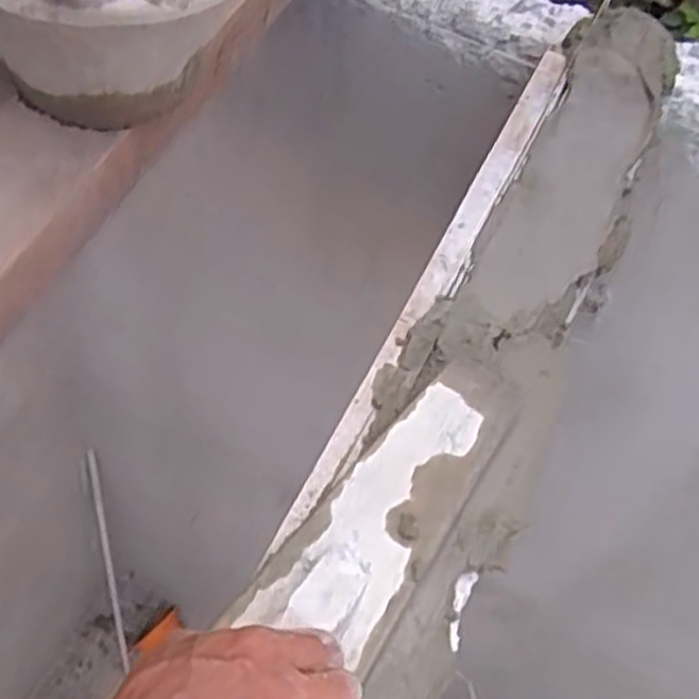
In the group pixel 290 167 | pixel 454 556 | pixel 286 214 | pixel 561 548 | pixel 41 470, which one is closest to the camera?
pixel 454 556

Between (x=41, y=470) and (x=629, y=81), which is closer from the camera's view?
(x=629, y=81)

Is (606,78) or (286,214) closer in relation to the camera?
(606,78)

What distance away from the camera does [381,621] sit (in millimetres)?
563

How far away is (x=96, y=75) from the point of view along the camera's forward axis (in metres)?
0.570

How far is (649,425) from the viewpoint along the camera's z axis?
137.2 cm

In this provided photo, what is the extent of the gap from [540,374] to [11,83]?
490mm

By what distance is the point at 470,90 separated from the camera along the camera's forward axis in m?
0.978

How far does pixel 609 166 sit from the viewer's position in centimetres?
77.1

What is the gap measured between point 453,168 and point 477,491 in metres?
0.639

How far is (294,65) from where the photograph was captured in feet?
3.680

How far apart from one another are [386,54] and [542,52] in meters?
0.203

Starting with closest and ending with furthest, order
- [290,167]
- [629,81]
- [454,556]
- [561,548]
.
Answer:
[454,556]
[629,81]
[290,167]
[561,548]

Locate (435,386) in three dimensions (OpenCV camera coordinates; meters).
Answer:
(0.064, 0.026, 0.643)

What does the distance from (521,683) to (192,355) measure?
4.199ft

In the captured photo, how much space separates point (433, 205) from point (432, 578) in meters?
0.768

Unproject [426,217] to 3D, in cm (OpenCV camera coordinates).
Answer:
(11.9, -20.9, 128.7)

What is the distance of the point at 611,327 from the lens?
3.981 feet

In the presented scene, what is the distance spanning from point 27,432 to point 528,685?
1.515 metres

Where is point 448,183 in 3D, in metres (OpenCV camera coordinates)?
(0.142, -0.241, 1.183)

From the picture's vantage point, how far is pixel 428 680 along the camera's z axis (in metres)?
0.561

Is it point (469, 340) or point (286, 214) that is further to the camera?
point (286, 214)

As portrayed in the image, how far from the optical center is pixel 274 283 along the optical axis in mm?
1634
